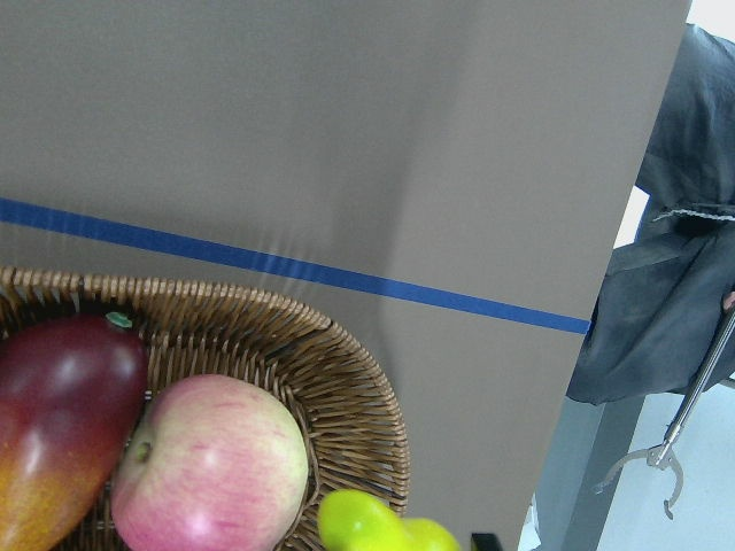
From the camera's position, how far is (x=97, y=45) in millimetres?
230

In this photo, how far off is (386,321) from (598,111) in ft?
0.624

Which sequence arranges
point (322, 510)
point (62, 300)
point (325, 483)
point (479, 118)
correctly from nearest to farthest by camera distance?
point (322, 510)
point (62, 300)
point (325, 483)
point (479, 118)

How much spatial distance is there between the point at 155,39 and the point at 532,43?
206 mm

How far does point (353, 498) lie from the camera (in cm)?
14.1

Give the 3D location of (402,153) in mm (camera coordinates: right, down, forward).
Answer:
(19, -67, 293)

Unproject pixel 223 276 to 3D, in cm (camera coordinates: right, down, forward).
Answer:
(-7.4, 0.1, 27.2)

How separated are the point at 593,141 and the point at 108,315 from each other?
11.70 inches

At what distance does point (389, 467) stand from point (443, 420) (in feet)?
0.258

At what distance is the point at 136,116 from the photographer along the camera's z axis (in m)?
0.242

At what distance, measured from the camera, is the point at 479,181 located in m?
0.315

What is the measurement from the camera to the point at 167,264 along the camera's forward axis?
0.261 m

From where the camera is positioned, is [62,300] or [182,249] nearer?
[62,300]

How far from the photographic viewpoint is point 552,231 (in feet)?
1.125

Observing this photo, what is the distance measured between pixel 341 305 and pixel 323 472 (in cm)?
9.1

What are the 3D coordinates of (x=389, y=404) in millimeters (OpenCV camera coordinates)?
(11, 66, 268)

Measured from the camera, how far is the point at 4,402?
19.3 cm

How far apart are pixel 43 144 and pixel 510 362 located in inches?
11.45

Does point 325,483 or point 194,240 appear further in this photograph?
point 325,483

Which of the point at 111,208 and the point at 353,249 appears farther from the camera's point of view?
the point at 353,249

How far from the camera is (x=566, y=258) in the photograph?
35.2 cm

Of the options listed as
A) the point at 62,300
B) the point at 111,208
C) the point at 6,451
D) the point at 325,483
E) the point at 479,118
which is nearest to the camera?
the point at 6,451

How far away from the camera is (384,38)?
27.6 cm
